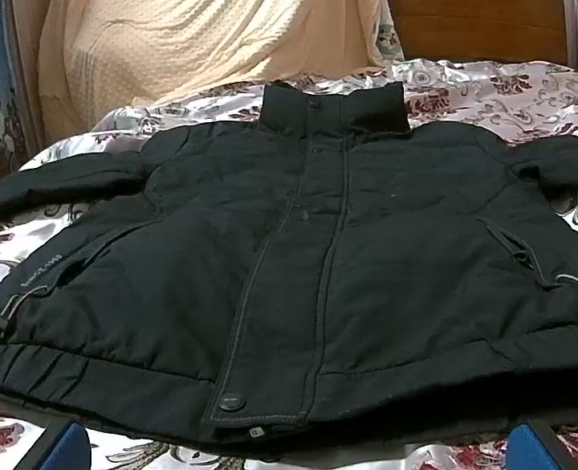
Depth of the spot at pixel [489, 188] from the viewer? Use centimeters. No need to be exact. ~47 cm.
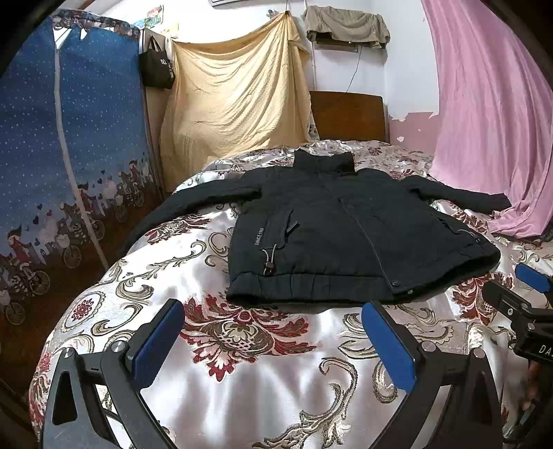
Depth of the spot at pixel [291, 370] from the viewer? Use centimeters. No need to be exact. ~14 cm.
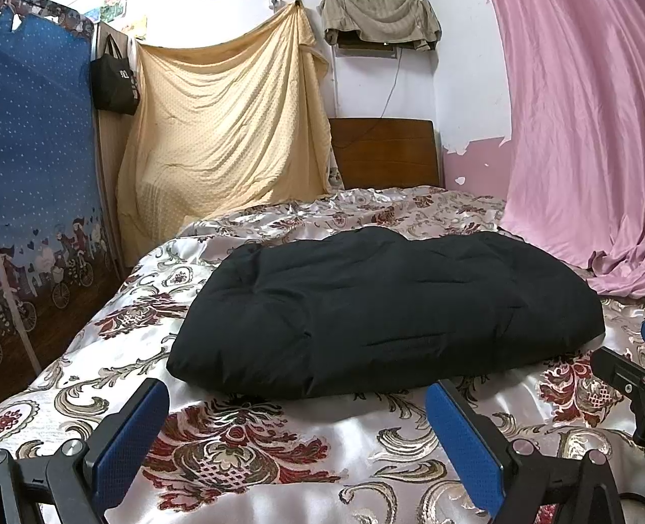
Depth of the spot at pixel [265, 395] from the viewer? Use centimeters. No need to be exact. ~25 cm.
